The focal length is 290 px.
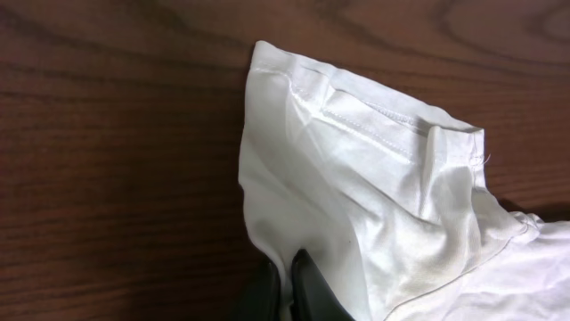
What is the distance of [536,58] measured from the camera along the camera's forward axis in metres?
0.25

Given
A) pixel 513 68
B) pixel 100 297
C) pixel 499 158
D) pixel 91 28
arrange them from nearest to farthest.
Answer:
pixel 100 297 → pixel 91 28 → pixel 499 158 → pixel 513 68

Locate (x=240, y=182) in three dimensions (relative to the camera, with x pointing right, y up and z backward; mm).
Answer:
(-24, -11, -149)

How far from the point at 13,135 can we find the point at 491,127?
289 millimetres

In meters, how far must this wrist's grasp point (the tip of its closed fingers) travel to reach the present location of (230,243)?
0.06

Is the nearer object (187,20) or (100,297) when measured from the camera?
(100,297)

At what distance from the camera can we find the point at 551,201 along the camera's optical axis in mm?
217

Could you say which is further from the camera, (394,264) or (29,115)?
(394,264)

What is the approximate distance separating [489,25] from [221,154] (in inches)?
9.78

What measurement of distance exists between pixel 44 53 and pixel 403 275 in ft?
0.71

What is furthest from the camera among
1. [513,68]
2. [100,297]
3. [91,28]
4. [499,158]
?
[513,68]

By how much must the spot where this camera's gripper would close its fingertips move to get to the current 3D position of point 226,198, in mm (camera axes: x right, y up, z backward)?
(-30, 14, -54)

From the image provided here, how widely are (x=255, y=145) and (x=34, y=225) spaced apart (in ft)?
0.34

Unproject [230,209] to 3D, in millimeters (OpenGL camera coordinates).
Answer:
(-29, -25, -148)

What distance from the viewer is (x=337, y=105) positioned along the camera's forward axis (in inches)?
6.69

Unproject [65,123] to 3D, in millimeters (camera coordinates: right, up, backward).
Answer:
(-105, 18, -135)

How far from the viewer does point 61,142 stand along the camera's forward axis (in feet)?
0.44

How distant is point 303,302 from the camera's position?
0.200 feet

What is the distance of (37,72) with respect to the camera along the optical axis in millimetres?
137

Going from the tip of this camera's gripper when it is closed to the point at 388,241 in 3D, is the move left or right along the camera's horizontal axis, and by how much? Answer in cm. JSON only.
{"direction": "right", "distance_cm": 5.8}

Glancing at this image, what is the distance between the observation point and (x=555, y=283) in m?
0.20

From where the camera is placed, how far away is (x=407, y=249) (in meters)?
0.17

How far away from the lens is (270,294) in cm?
6.4

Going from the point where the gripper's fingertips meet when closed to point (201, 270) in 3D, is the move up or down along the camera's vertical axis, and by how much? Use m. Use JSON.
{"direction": "down", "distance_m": 0.019}

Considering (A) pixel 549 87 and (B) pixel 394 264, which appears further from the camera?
(A) pixel 549 87

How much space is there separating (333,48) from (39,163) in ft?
0.56

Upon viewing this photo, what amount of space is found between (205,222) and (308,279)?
0.09 m
